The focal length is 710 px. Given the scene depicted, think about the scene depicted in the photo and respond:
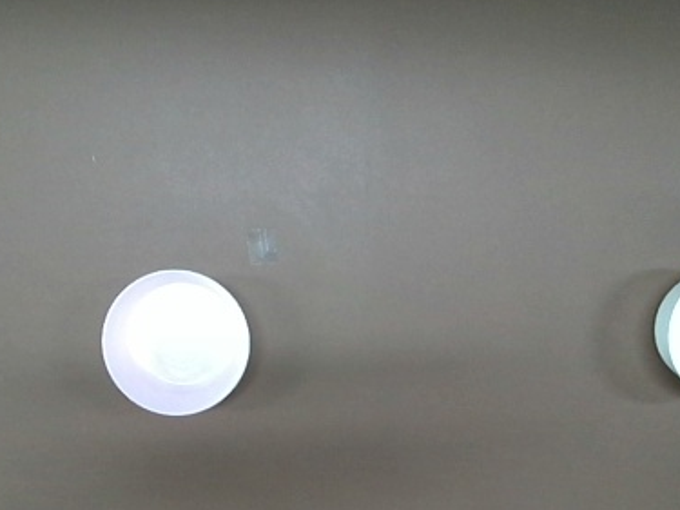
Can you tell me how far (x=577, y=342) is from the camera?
0.628 metres

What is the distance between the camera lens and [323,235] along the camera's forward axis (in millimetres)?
607

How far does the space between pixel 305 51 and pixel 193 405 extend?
311mm

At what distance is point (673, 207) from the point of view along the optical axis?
635 mm

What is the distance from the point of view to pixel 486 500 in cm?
62.1

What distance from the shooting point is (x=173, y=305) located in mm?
587

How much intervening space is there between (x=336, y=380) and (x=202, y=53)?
29.9 centimetres

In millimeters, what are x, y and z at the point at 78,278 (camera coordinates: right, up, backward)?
(-225, -20, -587)

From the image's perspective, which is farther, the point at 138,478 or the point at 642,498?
the point at 642,498

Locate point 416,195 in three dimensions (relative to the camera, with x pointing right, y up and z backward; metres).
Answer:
(0.063, 0.050, -0.614)

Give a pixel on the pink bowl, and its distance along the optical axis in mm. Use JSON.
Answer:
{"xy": [176, 343], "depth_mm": 591}

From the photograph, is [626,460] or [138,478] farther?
[626,460]

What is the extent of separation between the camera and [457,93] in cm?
61.7

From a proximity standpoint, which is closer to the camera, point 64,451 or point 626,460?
point 64,451

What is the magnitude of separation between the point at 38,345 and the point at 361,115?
1.116ft

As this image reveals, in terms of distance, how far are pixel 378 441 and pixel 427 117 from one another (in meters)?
0.282

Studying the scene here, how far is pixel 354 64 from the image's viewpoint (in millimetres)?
609

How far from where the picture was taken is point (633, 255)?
0.632 meters
